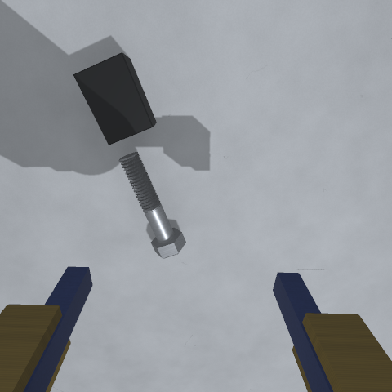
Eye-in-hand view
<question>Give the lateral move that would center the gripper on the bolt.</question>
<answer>It comes to 2.4 centimetres left.</answer>
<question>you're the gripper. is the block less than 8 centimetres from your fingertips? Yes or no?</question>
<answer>No.</answer>
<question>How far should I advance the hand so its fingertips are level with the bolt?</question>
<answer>7.0 centimetres in the pointing direction.</answer>
